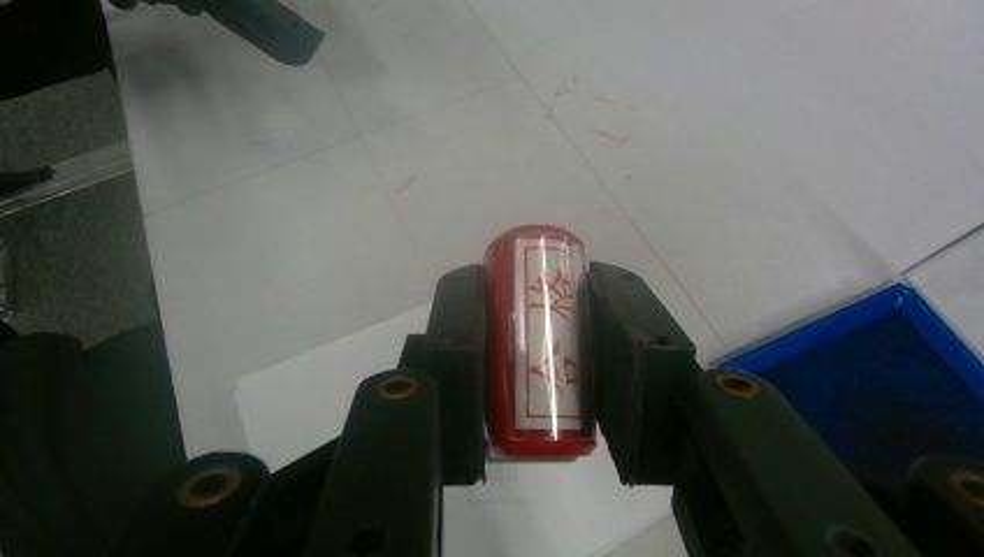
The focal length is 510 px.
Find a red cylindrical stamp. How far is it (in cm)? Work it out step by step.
Pixel: (537, 351)
Endpoints: (539, 226), (539, 458)
Span in the image = 458 - 226 = 232 px
Actual span ≈ 4.3 cm
Distance = focal length · actual span / span in the image = 510 · 4.3 / 232 = 9.5 cm
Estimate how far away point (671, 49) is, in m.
0.274
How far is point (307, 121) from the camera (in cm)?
25.7
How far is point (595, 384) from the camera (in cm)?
9.1
